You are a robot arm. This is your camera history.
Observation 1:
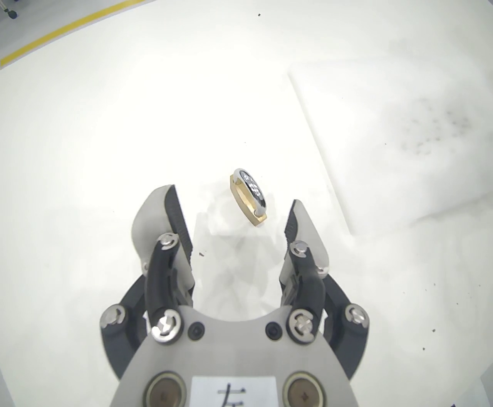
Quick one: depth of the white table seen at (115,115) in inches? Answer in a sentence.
From the look of it, the white table seen at (115,115) is 7.5 inches from the camera.
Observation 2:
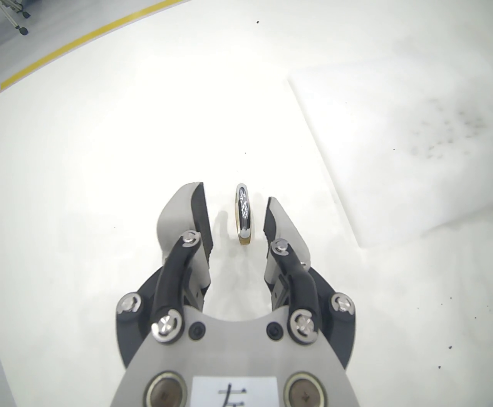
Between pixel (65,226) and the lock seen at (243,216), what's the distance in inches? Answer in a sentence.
The real-world distance between pixel (65,226) and the lock seen at (243,216) is approximately 7.3 inches.
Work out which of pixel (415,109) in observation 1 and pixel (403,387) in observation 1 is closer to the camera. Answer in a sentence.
The nearer to the camera, of pixel (415,109) in observation 1 and pixel (403,387) in observation 1, is pixel (403,387) in observation 1.
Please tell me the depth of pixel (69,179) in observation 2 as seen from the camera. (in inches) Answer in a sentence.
Along the camera's viewing axis, pixel (69,179) in observation 2 is 7.2 inches out.
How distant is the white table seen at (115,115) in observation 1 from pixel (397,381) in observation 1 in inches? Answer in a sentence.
From pixel (397,381) in observation 1 to the white table seen at (115,115) in observation 1 it is 15.2 inches.
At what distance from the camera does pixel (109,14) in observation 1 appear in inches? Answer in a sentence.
The picture puts pixel (109,14) in observation 1 at a depth of 8.5 inches.
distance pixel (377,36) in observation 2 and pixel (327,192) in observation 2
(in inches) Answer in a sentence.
A string stretched from pixel (377,36) in observation 2 to pixel (327,192) in observation 2 would measure 9.1 inches.
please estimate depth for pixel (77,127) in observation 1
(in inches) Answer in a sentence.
Looking through the camera, pixel (77,127) in observation 1 is about 7.3 inches away.
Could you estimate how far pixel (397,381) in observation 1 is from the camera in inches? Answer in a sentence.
The distance between the lens and pixel (397,381) in observation 1 is 6.0 inches.
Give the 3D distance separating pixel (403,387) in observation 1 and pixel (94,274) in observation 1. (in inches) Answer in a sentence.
Measured point to point, pixel (403,387) in observation 1 and pixel (94,274) in observation 1 are 12.2 inches apart.
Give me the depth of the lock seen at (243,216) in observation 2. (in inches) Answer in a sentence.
The lock seen at (243,216) in observation 2 has a depth from the camera of 4.6 inches.
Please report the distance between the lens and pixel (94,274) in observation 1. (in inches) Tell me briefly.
Pixel (94,274) in observation 1 is at a depth of 6.3 inches.
